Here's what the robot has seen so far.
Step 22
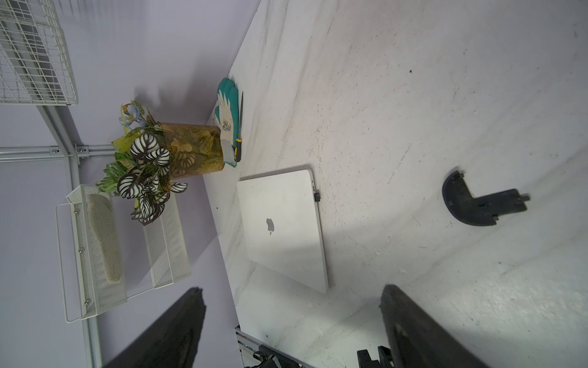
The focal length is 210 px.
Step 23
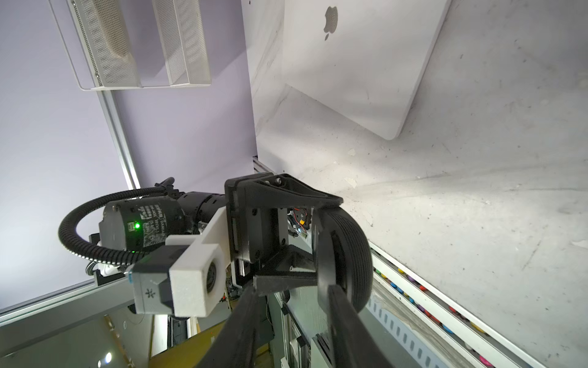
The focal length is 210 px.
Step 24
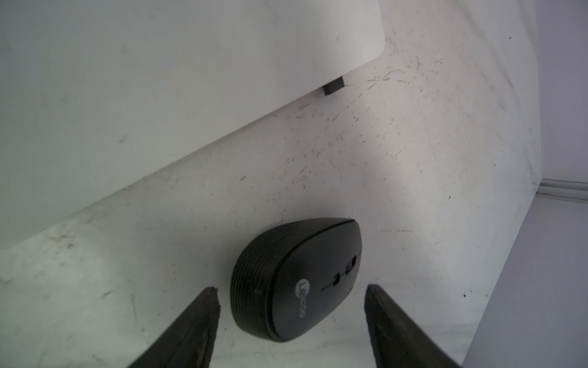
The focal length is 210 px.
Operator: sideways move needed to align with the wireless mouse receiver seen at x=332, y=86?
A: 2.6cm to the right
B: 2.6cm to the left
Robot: A
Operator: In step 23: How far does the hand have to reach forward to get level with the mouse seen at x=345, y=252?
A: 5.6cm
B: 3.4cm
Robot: B
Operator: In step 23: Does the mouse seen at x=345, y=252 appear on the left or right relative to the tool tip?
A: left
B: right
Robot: B
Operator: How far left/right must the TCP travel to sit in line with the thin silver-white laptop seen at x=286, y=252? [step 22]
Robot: 1.0cm to the left.
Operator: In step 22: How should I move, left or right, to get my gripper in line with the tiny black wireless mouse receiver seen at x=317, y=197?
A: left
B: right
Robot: B
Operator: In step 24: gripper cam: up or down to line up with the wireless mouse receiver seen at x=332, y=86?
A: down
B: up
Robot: B
